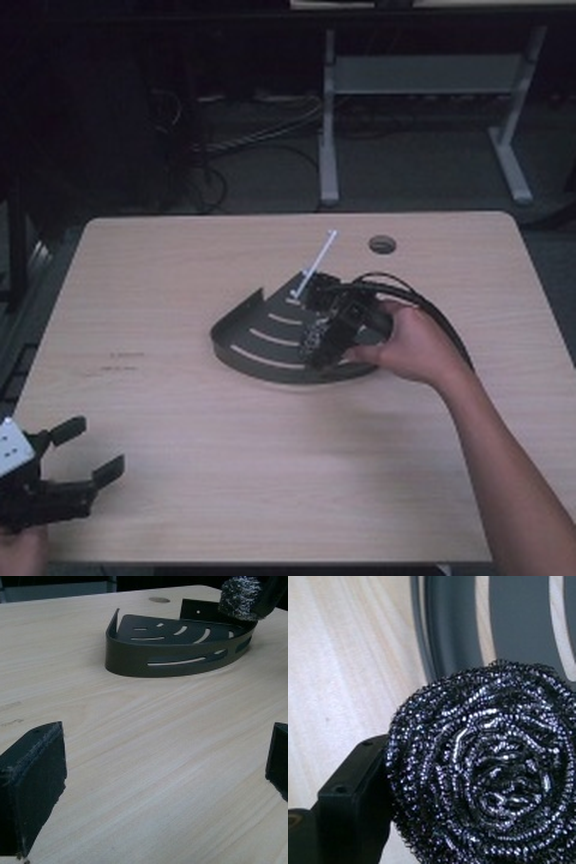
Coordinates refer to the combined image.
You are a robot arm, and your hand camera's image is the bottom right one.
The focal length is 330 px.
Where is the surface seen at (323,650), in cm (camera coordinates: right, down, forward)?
(-6.2, -4.0, 19.4)

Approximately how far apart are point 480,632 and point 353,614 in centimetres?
7.3

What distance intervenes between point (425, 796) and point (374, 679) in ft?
0.43

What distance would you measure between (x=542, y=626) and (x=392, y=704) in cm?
9.2

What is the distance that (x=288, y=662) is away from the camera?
0.20 metres

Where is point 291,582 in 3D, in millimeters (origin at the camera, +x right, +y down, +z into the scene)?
(-82, -80, 201)

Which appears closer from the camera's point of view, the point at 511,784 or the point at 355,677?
the point at 511,784

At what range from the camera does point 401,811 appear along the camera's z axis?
0.07 m

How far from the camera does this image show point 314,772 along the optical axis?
0.19 metres

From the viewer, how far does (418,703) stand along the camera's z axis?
2.77 inches

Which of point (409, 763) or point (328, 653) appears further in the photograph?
point (328, 653)

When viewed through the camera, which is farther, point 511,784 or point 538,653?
point 538,653

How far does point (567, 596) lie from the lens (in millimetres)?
174

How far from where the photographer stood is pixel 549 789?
6.2cm

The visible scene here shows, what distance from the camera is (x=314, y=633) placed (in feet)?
0.64

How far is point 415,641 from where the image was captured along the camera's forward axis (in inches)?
7.30

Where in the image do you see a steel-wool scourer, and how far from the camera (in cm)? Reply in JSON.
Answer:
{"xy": [498, 772], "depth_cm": 6.2}

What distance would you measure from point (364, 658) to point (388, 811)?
124mm
